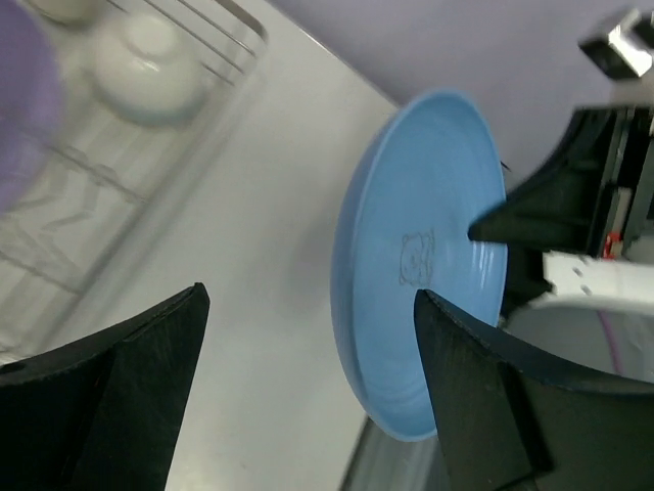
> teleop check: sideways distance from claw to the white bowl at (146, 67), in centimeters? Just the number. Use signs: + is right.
-17.2
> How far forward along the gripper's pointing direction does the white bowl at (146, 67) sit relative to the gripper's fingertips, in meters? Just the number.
0.298
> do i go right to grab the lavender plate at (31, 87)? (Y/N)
N
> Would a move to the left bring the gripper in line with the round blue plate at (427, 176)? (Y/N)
N
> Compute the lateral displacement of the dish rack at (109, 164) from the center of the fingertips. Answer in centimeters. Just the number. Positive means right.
-22.6
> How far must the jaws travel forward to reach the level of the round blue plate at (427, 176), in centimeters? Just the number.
11.0
